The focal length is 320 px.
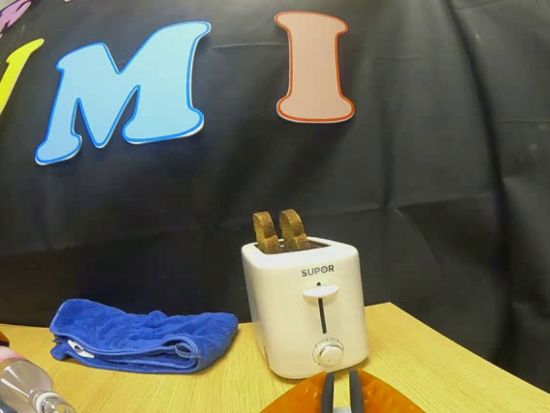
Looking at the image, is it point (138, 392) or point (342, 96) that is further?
point (342, 96)

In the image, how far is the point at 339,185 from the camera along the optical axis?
0.58 meters

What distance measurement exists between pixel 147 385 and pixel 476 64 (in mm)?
842

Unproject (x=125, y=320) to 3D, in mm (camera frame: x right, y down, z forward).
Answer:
(-281, 217, 477)

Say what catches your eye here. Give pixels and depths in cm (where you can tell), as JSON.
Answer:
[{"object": "folded blue towel", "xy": [143, 339], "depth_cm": 40.7}, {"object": "cream toaster", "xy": [307, 309], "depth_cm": 30.7}, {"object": "bottle", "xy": [13, 382]}]

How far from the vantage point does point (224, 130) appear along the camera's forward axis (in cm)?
53.9

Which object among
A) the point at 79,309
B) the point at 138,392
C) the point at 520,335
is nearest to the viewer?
the point at 138,392

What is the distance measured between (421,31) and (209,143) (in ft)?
1.87

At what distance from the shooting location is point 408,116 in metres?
0.58

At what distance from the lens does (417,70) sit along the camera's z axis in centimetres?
57.2

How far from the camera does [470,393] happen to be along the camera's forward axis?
205mm

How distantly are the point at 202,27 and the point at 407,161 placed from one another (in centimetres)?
53.7

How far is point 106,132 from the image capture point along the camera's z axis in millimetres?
496

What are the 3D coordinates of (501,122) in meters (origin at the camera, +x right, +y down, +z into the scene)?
(0.398, -0.192, 0.437)

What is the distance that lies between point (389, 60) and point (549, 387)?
2.711 ft

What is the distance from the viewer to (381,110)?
60.2cm

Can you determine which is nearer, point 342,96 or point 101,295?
point 101,295

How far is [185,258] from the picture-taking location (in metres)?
0.53
